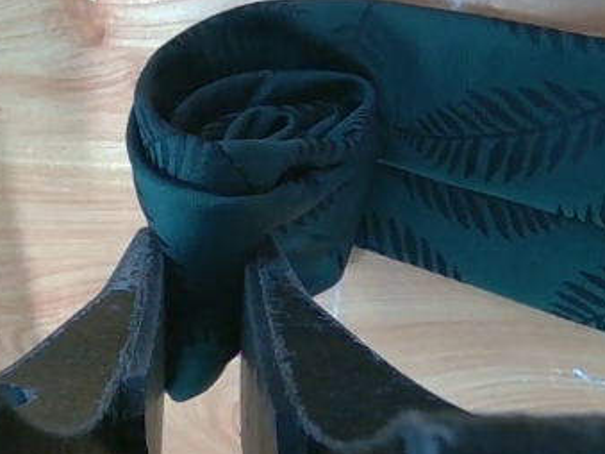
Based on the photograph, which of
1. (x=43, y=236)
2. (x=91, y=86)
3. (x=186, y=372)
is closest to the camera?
(x=186, y=372)

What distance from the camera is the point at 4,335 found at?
0.260m

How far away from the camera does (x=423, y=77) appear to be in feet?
0.477

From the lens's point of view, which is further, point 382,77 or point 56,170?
point 56,170

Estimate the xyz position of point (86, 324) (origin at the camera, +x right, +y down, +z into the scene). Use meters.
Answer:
(-0.027, 0.012, 0.097)

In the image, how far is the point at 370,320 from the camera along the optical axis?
0.183 metres

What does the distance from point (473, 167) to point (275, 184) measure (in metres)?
0.042

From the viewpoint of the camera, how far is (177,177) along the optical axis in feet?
0.400

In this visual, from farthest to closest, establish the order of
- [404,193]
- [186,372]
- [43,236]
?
1. [43,236]
2. [404,193]
3. [186,372]

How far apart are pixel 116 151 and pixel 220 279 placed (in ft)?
0.285

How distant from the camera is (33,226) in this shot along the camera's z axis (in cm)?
23.1

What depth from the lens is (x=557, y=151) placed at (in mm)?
138

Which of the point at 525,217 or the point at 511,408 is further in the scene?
the point at 511,408

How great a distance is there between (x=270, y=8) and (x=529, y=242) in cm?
6.6

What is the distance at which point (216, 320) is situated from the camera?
132 mm

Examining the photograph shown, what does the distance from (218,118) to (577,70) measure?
0.063 m

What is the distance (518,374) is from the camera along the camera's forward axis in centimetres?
17.0

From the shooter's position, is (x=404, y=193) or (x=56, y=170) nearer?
(x=404, y=193)

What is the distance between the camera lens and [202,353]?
0.135 m

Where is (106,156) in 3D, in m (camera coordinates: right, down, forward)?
(-0.053, -0.019, 0.205)

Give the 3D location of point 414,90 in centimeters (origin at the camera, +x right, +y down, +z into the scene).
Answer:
(2.1, -2.6, 14.7)

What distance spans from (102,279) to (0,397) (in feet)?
0.636
